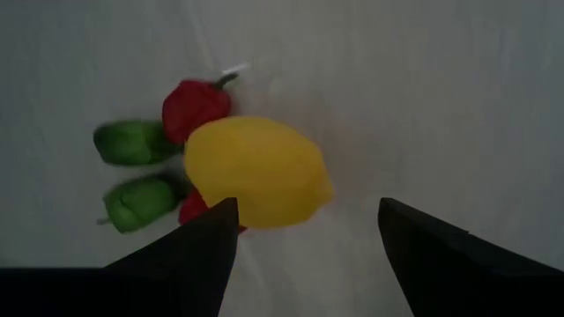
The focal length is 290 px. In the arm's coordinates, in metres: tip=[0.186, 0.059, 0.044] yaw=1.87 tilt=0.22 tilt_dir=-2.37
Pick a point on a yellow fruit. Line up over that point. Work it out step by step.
Yellow fruit: at (256, 172)
Going straight down, the gripper lands at: (312, 195)
Error right in the picture ≈ -0.024 m
Error up in the picture ≈ 0.011 m
Picture right, in the arm's axes = (cos(yaw), sin(yaw)) = (cos(1.87), sin(1.87)) = (-0.295, 0.956)
Picture up, in the arm's axes = (-sin(yaw), cos(yaw)) = (-0.956, -0.295)
Move = error right × picture right + error up × picture up = -0.024 × (-0.295, 0.956) + 0.011 × (-0.956, -0.295) = (-0.003, -0.026) m
Goal = tip + move = (0.186, 0.059) + (-0.003, -0.026) = (0.183, 0.033) m
Distance to move = √((-0.003)² + (-0.026)²) = 0.026 m
Lined up to begin with (within 0.02 m)? 0.026 ≥ 0.02, so no
